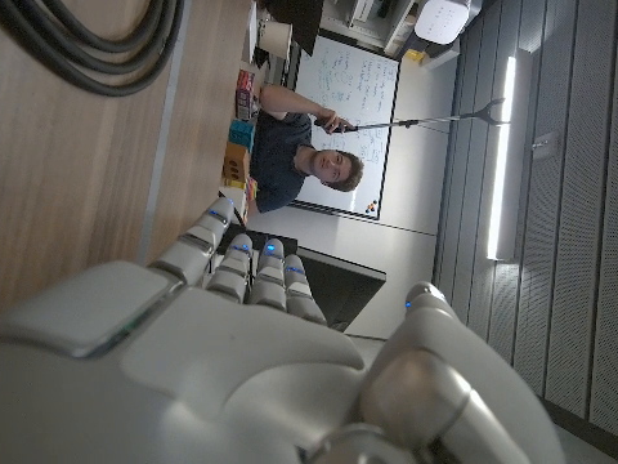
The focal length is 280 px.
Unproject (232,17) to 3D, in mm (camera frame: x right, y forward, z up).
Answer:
(-110, 429, 288)

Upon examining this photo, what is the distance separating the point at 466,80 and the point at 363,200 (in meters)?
1.38

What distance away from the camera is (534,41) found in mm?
1778

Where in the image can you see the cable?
(88,38)

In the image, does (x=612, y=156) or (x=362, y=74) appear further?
(x=362, y=74)

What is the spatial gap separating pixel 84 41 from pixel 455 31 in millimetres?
2263

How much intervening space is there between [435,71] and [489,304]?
192.6 cm

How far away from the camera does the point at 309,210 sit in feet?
7.04

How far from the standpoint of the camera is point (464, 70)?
97.45 inches

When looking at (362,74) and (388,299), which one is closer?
(362,74)

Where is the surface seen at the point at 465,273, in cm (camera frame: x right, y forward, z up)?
(118.7, 208.3, -29.3)

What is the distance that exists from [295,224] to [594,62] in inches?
77.02

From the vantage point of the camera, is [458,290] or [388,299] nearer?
[458,290]

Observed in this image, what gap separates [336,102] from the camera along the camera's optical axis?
2.17 meters

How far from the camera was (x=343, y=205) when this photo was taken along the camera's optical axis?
216.8cm

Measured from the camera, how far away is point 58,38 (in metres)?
0.13

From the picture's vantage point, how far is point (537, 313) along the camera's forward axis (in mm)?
1494

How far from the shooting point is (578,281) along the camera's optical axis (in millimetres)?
1313
